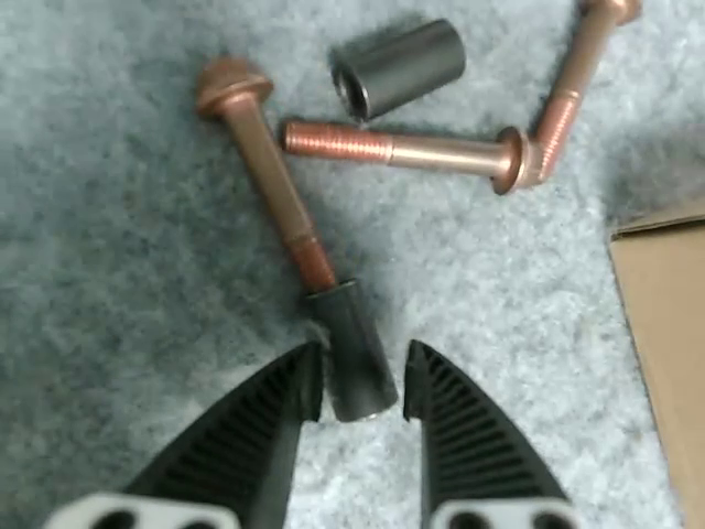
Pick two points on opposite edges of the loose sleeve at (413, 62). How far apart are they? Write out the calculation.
Real size ≈ 3.6 cm
Endpoints: (336, 90), (462, 45)
Apparent size = sqrt((462 - 336)^2 + (90 - 45)^2) = 134 px
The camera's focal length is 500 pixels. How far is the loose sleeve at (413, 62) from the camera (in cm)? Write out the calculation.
Depth = focal length * real size / apparent size = 500 * 3.6 / 134 = 13.4 cm
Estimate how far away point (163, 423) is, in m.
0.12
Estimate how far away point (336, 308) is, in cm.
11.3
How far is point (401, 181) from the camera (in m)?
0.14
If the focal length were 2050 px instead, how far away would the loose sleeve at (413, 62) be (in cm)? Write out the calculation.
Depth = focal length * real size / apparent size = 2050 * 3.6 / 134 = 55.1 cm
